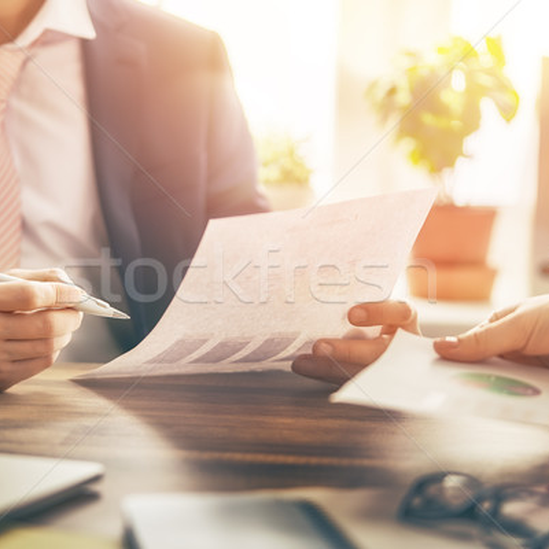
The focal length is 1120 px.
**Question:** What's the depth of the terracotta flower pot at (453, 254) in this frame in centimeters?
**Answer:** Approximately 209.8 cm.

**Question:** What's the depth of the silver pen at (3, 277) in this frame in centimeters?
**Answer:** Approximately 88.1 cm.

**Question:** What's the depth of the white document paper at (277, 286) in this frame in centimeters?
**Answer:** Approximately 87.4 cm.

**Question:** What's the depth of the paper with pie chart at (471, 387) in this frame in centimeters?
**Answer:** Approximately 78.6 cm.

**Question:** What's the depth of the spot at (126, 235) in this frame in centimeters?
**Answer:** Approximately 125.2 cm.

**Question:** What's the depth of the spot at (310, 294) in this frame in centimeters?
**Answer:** Approximately 87.8 cm.

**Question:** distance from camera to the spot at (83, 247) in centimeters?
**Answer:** Approximately 126.4 cm.

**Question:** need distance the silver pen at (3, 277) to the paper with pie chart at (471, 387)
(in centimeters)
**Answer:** 37.1 cm

